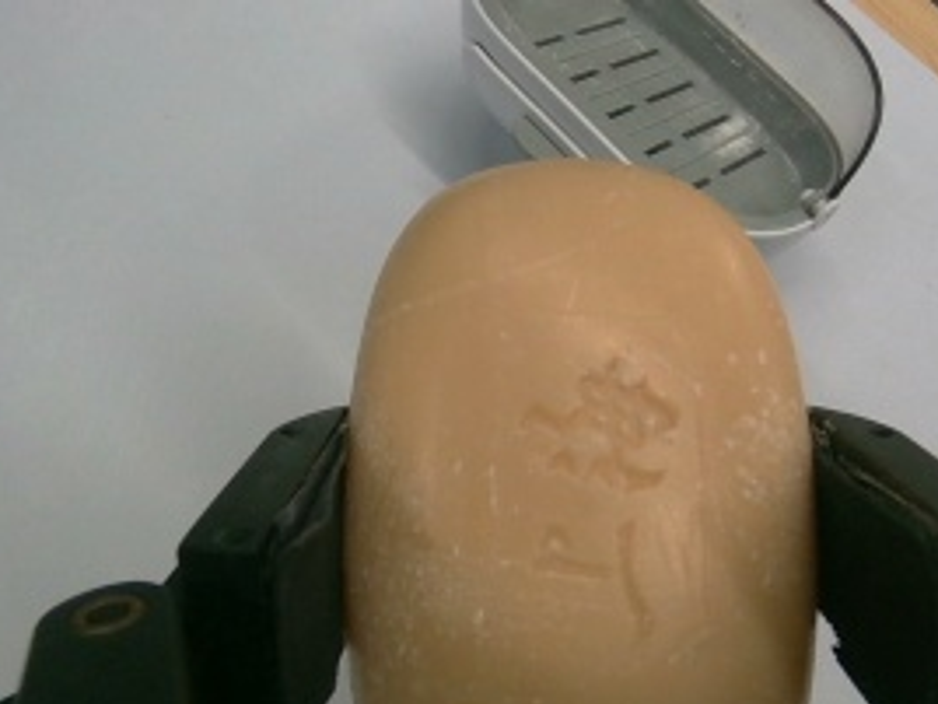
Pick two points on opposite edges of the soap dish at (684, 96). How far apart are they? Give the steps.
Physical size ≈ 10.7 cm
Edges: (498, 120), (880, 120)
Apparent size = 880 - 498 = 382 px
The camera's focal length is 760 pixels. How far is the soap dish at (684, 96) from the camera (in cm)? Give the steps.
Depth = focal length * physical size / apparent size = 760 * 10.7 / 382 = 21.3 cm
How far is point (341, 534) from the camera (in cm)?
8.5
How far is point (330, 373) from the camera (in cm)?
22.5
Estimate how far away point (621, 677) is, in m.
0.074
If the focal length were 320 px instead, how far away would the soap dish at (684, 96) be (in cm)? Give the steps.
Depth = focal length * physical size / apparent size = 320 * 10.7 / 382 = 9.0 cm
